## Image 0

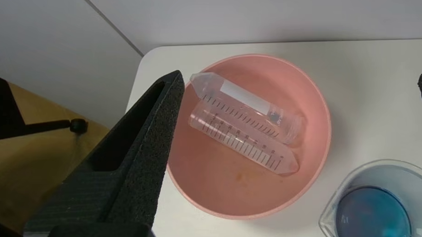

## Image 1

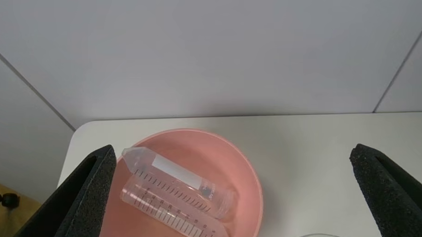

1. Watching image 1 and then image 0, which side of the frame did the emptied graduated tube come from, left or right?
left
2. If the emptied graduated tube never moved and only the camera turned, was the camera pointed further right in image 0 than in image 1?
no
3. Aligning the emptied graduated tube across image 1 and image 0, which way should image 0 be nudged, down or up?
down
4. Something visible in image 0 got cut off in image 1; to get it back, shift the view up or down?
down
